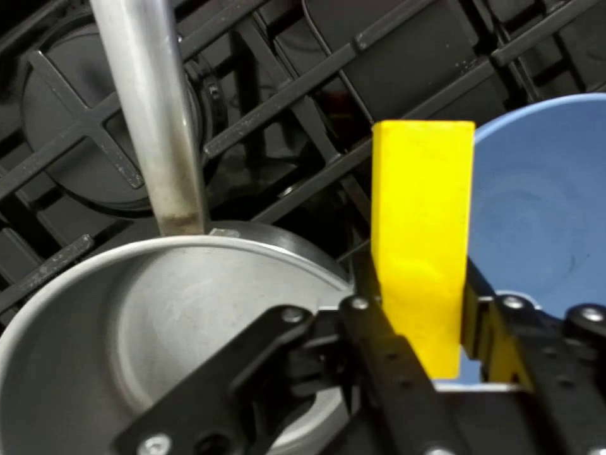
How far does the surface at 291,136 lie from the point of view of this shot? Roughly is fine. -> 28 centimeters
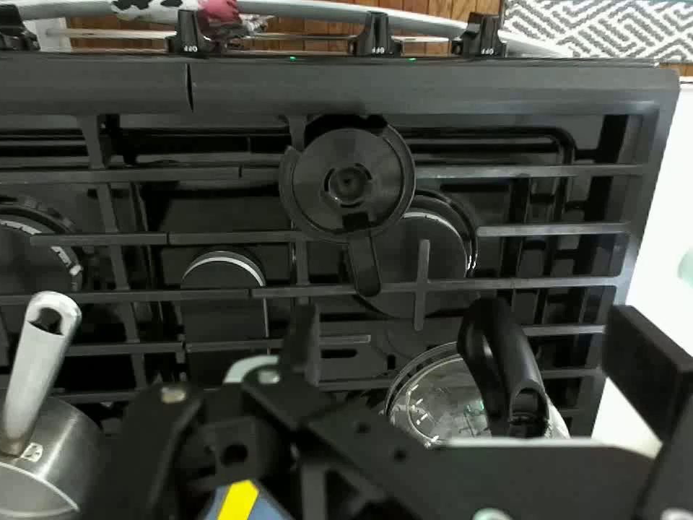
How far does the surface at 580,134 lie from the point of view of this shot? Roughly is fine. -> 43 centimeters
